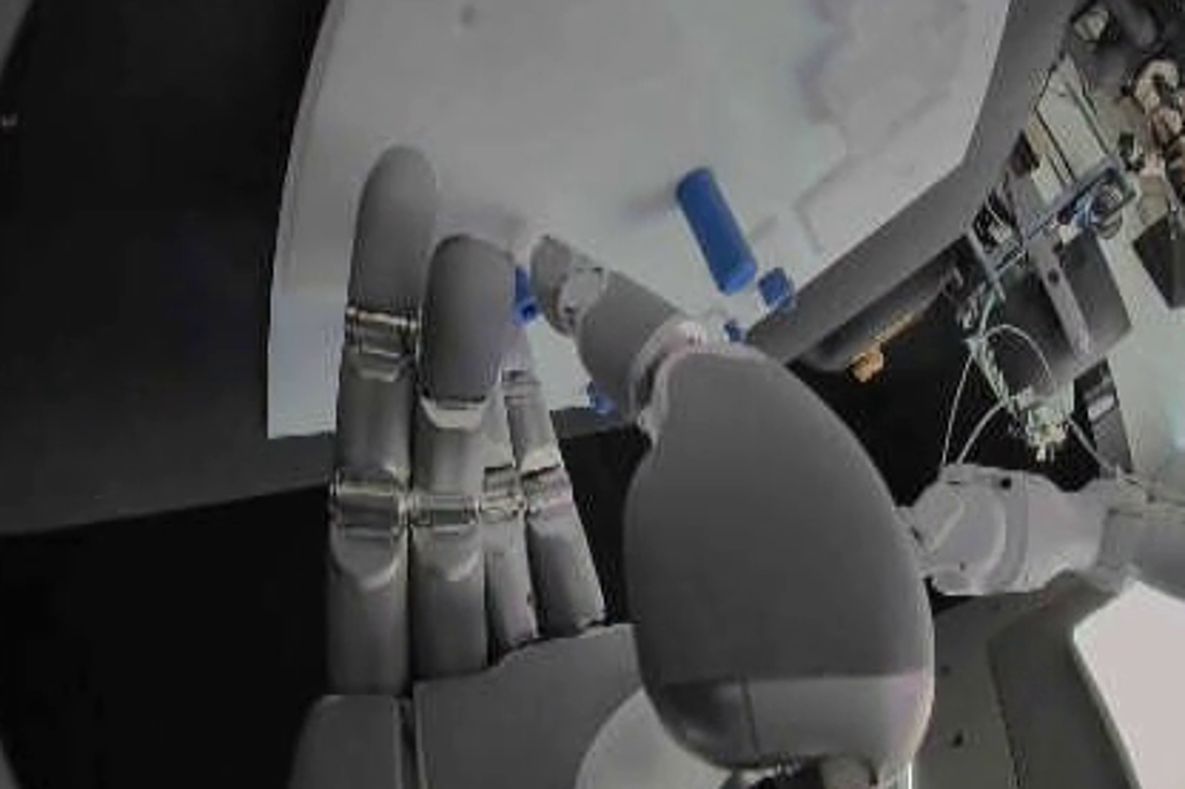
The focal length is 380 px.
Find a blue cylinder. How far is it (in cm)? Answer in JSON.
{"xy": [702, 197], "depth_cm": 12.9}
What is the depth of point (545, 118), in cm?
9.6
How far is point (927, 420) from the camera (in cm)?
231.6
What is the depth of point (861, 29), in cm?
9.9
